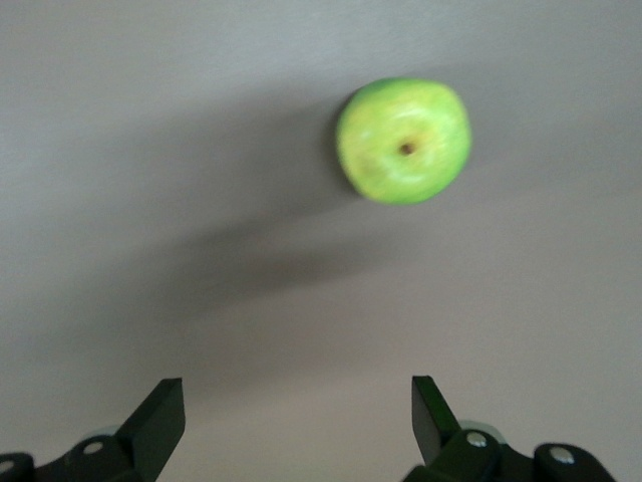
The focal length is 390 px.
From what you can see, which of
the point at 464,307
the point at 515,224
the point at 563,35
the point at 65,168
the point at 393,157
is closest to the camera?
the point at 393,157

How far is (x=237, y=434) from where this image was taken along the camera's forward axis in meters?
0.390

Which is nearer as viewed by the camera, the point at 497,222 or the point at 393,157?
the point at 393,157

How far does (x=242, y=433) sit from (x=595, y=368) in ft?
1.158

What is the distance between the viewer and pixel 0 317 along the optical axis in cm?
33.0

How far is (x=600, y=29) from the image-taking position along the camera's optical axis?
0.855 ft

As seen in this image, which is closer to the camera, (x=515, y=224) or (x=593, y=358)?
(x=515, y=224)

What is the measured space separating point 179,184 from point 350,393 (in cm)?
24.6

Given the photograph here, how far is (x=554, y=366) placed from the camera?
36.9 centimetres

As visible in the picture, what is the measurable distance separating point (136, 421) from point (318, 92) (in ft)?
0.745

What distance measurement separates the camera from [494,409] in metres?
0.388

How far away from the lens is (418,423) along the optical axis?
13.7 cm

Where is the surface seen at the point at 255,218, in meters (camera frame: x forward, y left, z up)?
(0.304, 0.053, 0.019)

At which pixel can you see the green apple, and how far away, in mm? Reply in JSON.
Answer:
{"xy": [404, 141], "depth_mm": 228}

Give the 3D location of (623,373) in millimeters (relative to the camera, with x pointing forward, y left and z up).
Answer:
(376, -293, -128)

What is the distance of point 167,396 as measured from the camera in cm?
13.3

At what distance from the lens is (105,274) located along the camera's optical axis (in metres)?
0.318

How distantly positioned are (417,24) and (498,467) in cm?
25.8
